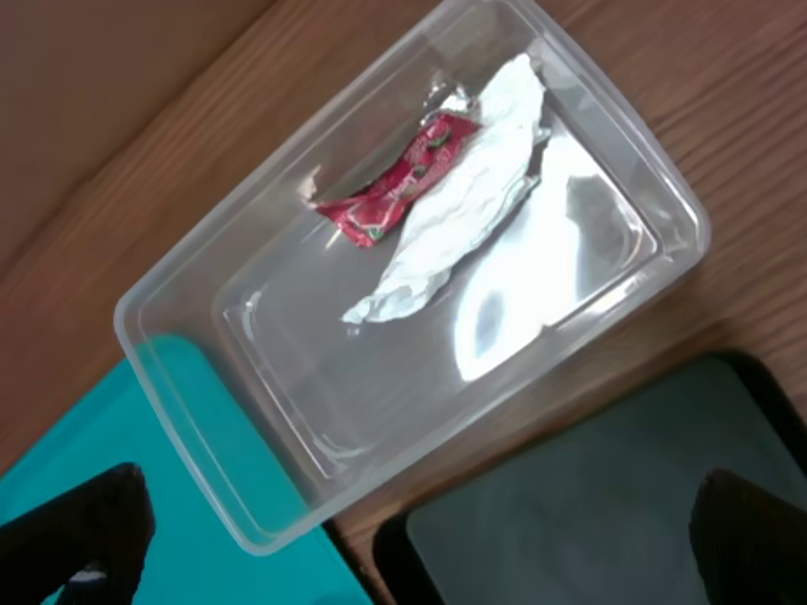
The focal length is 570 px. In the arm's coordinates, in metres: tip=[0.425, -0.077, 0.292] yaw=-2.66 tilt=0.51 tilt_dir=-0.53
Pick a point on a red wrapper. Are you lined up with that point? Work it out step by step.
Red wrapper: at (366, 213)
Where the gripper would land: (545, 339)
Offset right in the image ≈ -0.120 m
Offset up in the image ≈ 0.085 m
Image right, in the arm's axes = (cos(yaw), sin(yaw)) = (cos(-2.66), sin(-2.66)) = (-0.886, -0.463)
Image up, in the arm's axes = (-sin(yaw), cos(yaw)) = (0.463, -0.886)
Move = offset right * image right + offset up * image up = -0.120 * (-0.886, -0.463) + 0.085 * (0.463, -0.886) = (0.146, -0.020) m
New position = tip + move = (0.425, -0.077) + (0.146, -0.020) = (0.571, -0.097) m
Length of the move = sqrt(0.146^2 + (-0.020)^2) = 0.147 m
Lined up (within 0.02 m)? 0.147 >= 0.02, so no
